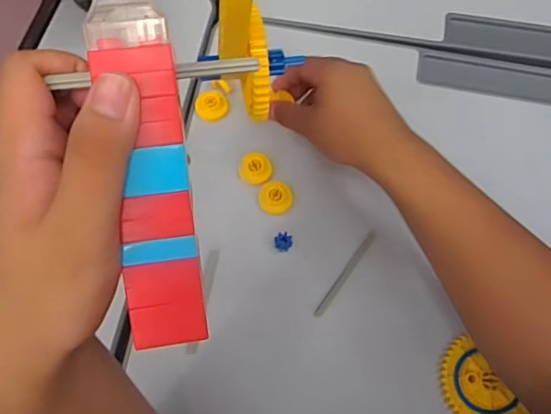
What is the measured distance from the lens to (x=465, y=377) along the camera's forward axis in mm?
448

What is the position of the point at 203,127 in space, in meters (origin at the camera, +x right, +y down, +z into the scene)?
(-0.073, -0.080, 0.522)

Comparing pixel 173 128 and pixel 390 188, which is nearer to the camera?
pixel 173 128

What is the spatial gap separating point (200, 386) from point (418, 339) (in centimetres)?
19.6

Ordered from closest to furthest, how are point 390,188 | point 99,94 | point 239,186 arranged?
1. point 99,94
2. point 390,188
3. point 239,186

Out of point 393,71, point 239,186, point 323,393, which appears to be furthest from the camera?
point 393,71

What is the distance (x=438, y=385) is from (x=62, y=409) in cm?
32.0

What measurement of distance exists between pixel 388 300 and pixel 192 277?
29.6 centimetres

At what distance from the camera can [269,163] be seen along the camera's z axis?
0.512 metres

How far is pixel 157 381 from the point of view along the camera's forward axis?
0.449 m

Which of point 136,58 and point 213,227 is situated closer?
point 136,58

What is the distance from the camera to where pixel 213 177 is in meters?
0.505

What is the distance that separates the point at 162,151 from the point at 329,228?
30.9 cm

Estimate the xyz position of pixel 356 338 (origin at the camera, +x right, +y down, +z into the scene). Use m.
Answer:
(0.072, 0.117, 0.467)

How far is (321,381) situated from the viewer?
45.9cm

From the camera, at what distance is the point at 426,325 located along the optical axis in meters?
0.467

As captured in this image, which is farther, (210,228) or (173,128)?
(210,228)

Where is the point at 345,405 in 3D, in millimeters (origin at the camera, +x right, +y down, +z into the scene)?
(60, 171, 451)

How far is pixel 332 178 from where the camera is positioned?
1.696 feet

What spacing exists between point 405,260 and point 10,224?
0.372 meters

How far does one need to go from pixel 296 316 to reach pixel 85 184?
32.0cm

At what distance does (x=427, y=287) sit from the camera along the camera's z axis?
480 millimetres

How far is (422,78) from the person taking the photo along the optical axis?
1.833 feet
